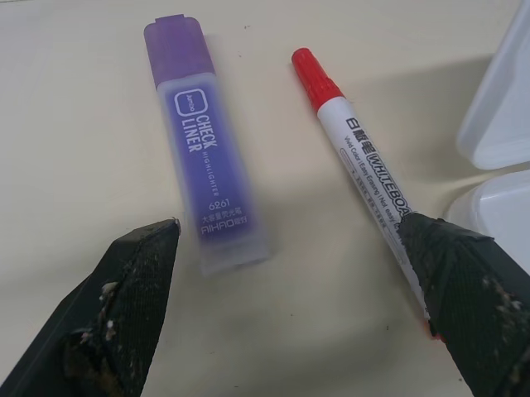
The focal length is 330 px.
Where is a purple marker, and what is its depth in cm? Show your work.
Location: (209, 163)
Edge pixels: (172, 149), (232, 134)
Apparent size = √((232 - 172)² + (149 - 134)²) = 62 px
Actual size ≈ 2.3 cm
Distance = focal length × actual size / apparent size = 330 × 2.3 / 62 = 12.2 cm
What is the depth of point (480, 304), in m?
0.066
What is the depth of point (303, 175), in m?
0.135
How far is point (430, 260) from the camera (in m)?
0.082
